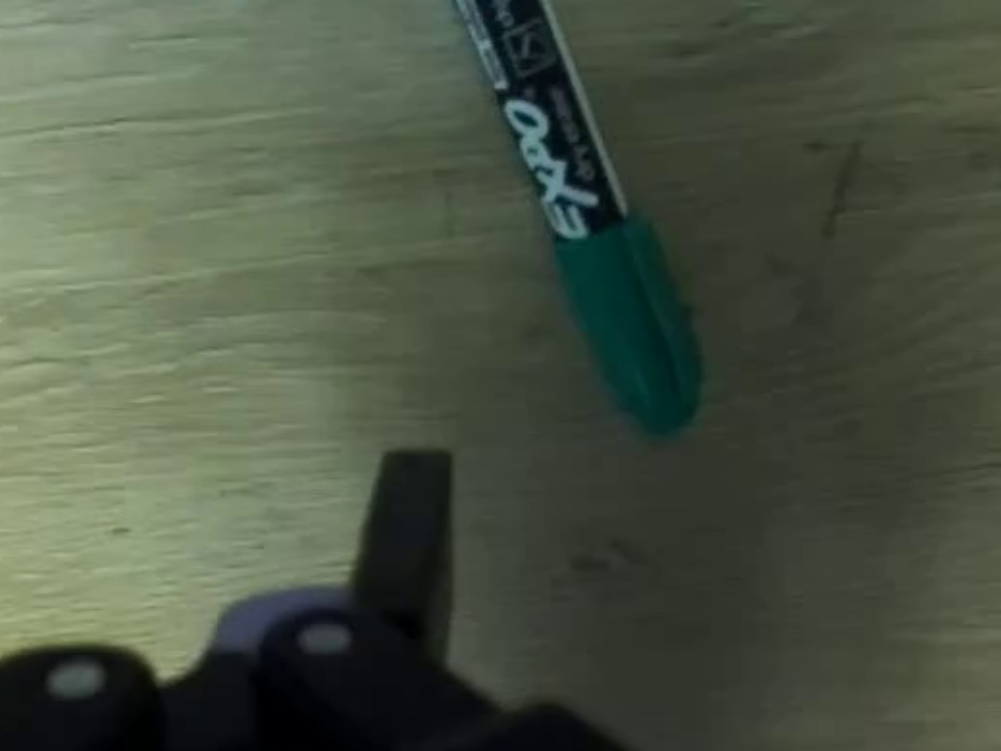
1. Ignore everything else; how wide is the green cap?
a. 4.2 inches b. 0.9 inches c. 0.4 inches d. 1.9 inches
b.
